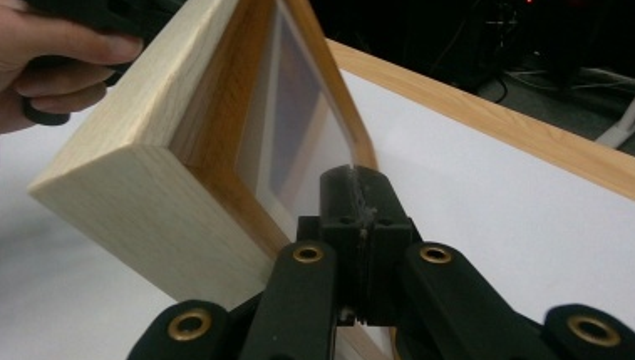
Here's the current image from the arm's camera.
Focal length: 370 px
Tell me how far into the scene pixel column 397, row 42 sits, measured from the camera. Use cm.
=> 154.2
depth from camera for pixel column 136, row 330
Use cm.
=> 22.5
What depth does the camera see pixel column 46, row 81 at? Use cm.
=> 19.0
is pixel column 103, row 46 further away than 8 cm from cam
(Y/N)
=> Y
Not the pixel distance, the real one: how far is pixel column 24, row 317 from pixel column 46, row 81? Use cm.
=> 15.5
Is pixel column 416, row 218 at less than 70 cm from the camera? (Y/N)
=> Y
